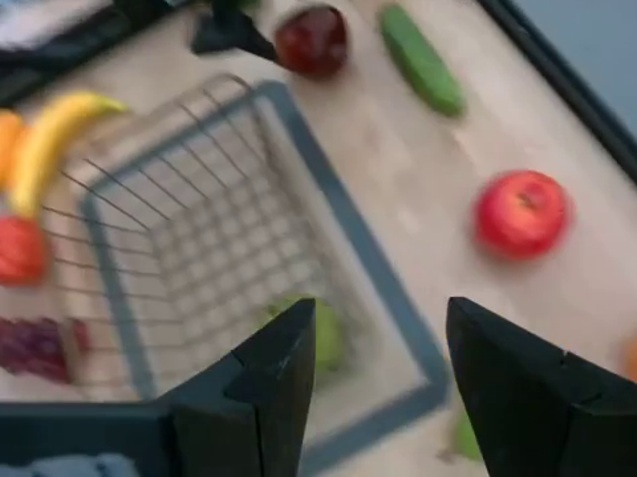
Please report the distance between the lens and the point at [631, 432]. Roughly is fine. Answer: 5 centimeters.
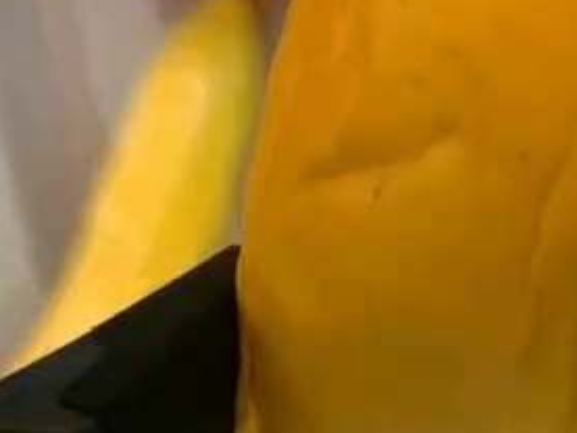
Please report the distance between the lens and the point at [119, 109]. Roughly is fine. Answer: 19 centimeters.
